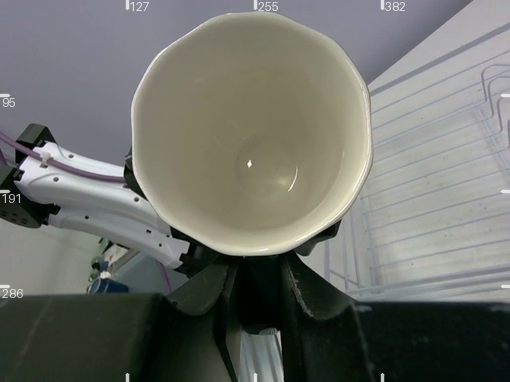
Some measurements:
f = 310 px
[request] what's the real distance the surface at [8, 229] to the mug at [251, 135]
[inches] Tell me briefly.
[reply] About 100.8 inches, straight-line.
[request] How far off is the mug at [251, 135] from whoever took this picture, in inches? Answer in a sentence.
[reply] The camera is 5.8 inches from the mug at [251, 135].
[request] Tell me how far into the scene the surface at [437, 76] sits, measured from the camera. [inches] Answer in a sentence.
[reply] I'd say 22.1 inches.
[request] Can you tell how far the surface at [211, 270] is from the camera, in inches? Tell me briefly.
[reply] 4.1 inches from the camera.
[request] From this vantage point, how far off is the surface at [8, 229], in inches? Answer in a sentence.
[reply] The camera is 81.2 inches from the surface at [8, 229].
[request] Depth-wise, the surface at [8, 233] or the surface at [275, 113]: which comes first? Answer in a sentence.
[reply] The surface at [275, 113] is the nearer one.
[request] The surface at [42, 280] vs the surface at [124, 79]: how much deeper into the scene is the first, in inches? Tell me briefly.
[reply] 58.3 inches behind.
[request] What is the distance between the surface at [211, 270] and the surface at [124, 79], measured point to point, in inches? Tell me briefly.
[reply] Roughly 24.1 inches in a straight line.
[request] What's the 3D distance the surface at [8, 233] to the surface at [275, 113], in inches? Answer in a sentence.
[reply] The distance is about 101.1 inches.
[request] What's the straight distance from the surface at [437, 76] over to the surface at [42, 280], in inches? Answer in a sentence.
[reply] It comes to 97.7 inches.
